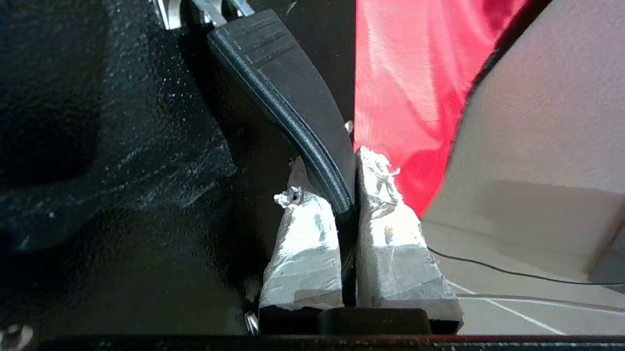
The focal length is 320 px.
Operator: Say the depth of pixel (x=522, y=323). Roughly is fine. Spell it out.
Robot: Nineteen inches
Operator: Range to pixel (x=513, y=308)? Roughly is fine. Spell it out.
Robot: Nineteen inches
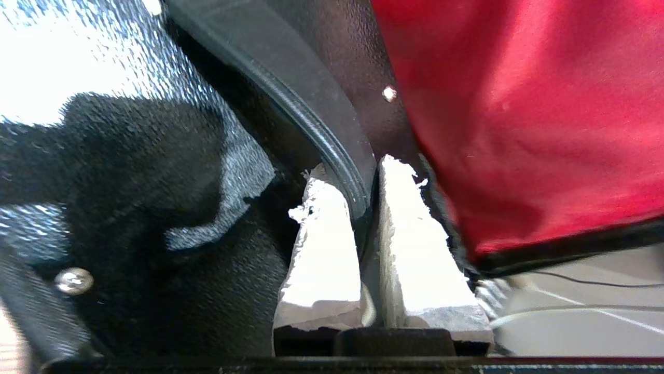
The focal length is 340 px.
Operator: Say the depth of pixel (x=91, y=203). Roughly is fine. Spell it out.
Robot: Four inches
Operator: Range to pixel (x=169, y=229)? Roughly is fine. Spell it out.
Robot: Five inches
